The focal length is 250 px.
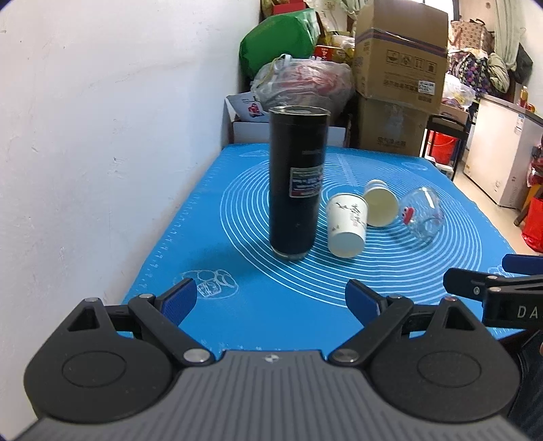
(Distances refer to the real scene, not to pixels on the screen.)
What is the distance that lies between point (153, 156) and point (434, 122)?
3.053 ft

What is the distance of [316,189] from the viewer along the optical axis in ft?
0.955

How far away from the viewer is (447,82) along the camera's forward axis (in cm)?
74.0

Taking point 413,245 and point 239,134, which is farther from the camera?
point 239,134

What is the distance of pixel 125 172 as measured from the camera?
308 millimetres

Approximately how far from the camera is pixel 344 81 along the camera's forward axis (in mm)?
770

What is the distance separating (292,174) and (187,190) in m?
0.326

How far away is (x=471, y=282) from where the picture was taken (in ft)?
0.411

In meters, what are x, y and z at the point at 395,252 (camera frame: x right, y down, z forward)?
(0.191, 0.046, 0.359)

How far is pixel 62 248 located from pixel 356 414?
29.0 centimetres

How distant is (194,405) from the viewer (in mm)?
42

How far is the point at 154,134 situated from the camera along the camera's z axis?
0.370 metres

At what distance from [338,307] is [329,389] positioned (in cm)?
25.0

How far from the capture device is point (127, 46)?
0.800ft

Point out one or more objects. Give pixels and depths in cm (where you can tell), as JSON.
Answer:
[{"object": "white wall", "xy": [102, 136], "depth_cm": 24.9}, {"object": "tall black tumbler", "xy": [297, 183], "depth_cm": 27.9}, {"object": "white printed paper cup", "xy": [348, 226], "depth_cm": 32.9}, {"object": "green bag", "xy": [275, 41], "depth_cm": 74.6}, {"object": "blue mat", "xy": [238, 305], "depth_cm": 28.2}, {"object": "clear glass cup", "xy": [423, 214]}]

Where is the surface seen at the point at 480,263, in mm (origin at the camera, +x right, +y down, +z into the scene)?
(359, 70, 323)

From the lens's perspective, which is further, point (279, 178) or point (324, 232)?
point (324, 232)

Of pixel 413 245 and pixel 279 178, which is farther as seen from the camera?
pixel 413 245
